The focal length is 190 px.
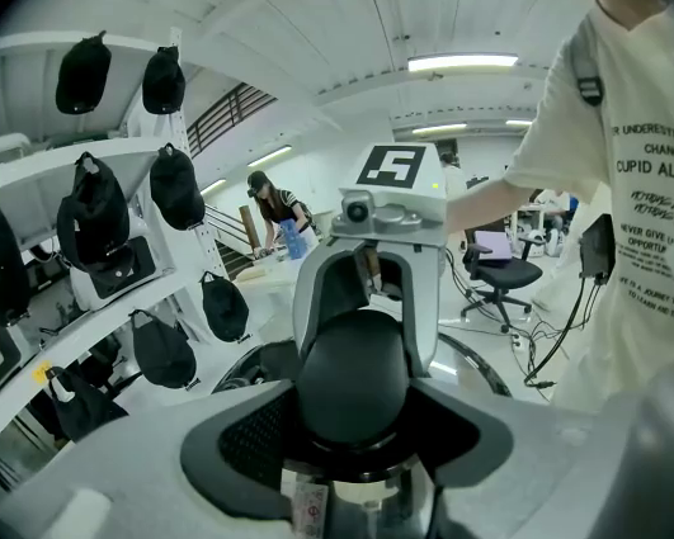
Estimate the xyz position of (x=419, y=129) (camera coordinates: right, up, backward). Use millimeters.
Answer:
(1815, 3242, -3694)

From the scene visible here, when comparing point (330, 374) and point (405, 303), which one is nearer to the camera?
point (330, 374)

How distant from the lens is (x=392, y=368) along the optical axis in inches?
3.16

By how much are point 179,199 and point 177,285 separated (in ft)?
0.805

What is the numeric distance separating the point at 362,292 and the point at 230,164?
18.386 ft

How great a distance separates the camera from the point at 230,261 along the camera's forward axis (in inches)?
154.70

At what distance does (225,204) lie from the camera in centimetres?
476.8

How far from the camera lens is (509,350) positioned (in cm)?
97.4

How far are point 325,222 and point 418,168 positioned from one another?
13.074 feet

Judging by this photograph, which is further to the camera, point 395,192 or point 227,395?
point 395,192

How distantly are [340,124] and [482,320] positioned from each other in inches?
168.30

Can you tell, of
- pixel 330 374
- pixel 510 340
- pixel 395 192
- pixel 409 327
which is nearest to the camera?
pixel 330 374

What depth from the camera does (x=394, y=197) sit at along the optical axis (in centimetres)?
14.5

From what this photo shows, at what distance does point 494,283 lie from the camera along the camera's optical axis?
1.129 metres

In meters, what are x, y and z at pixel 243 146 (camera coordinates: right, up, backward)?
(-2.081, 2.739, -3.714)

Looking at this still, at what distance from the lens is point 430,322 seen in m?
0.102

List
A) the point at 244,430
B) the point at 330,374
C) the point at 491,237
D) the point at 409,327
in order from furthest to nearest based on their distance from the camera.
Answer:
the point at 491,237 > the point at 409,327 > the point at 330,374 > the point at 244,430

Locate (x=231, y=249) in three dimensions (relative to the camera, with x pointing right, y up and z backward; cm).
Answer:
(-248.5, 50.7, -428.7)

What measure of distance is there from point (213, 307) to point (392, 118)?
5.130m

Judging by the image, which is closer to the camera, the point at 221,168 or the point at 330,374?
the point at 330,374

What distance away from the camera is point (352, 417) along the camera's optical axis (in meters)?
0.064

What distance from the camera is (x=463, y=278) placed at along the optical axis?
6.710 feet

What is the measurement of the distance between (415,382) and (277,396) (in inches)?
2.46
